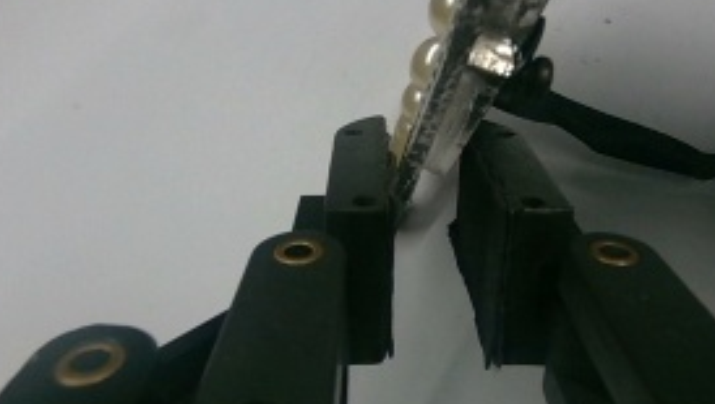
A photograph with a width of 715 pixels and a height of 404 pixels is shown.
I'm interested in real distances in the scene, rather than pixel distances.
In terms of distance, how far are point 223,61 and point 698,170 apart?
0.160 metres

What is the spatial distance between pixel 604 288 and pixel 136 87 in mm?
193

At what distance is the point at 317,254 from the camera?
77 mm

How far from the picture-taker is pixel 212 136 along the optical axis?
0.190 metres

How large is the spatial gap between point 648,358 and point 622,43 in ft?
0.458

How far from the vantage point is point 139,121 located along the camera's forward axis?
8.05 inches

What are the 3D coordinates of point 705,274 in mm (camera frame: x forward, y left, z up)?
(124, -79, -17)

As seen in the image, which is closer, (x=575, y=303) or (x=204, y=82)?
(x=575, y=303)

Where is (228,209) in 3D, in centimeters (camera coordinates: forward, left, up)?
(17.1, 3.8, -0.2)

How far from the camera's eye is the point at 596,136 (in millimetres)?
151

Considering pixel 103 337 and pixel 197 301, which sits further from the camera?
pixel 197 301

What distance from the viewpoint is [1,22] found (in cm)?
27.0

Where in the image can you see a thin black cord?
[671,147]

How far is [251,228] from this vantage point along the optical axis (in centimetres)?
16.5

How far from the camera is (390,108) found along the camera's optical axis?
0.177 m

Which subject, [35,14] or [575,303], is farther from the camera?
[35,14]

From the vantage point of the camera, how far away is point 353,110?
0.592ft

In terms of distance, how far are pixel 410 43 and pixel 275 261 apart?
0.134 meters
